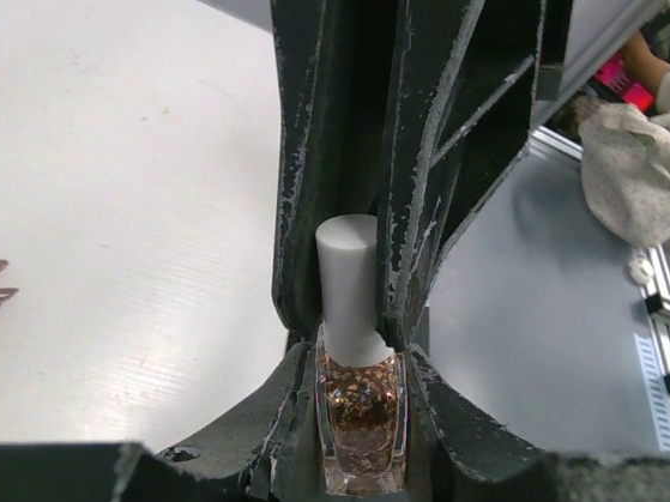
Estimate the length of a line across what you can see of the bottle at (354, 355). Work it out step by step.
Actual size ≈ 1.9 cm
Edges: (317, 355), (399, 355)
Size in pixels = 399 - 317 = 82 px
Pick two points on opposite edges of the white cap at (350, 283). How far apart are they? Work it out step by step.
Actual size ≈ 3.3 cm
Edges: (342, 215), (360, 365)
Size in pixels = √((360 - 342)² + (365 - 215)²) = 151 px
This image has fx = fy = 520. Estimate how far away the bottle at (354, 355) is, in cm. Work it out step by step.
Depth = focal length × actual size / size in pixels = 520 × 1.9 / 82 = 12.0 cm
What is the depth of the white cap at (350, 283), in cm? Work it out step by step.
Depth = focal length × actual size / size in pixels = 520 × 3.3 / 151 = 11.4 cm
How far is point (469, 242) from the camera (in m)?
0.653
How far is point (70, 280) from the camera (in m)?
0.408
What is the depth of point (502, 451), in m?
0.076
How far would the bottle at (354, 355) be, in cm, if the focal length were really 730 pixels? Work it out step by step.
Depth = focal length × actual size / size in pixels = 730 × 1.9 / 82 = 16.9 cm
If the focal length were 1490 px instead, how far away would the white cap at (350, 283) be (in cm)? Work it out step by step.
Depth = focal length × actual size / size in pixels = 1490 × 3.3 / 151 = 32.6 cm
